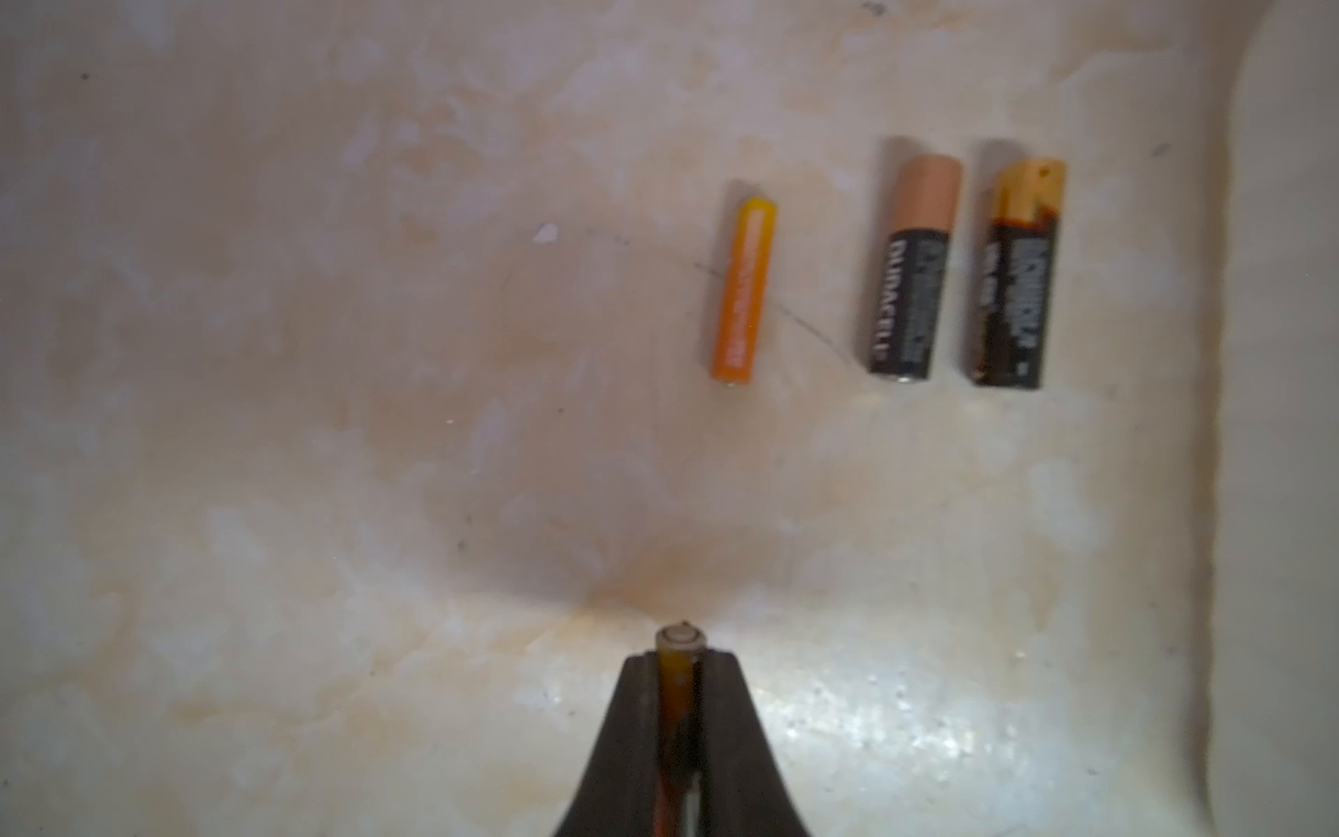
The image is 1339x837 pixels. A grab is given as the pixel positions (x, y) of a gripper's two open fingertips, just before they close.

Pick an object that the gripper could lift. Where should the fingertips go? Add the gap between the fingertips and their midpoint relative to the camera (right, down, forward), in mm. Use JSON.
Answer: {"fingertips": [[981, 418], [1029, 149]], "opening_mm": 63, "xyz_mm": [82, -30, 117]}

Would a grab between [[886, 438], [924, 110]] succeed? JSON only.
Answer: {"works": true}

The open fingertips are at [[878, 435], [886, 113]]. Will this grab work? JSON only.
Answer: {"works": true}

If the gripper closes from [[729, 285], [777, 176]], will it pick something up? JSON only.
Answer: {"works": false, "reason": "finger_hits_object"}

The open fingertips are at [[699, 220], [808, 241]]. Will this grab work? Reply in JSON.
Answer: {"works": true}

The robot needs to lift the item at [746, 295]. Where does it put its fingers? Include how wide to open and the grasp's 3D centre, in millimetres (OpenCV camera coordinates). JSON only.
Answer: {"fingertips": [[680, 287], [804, 308]], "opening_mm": 33, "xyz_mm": [17, -28, 123]}

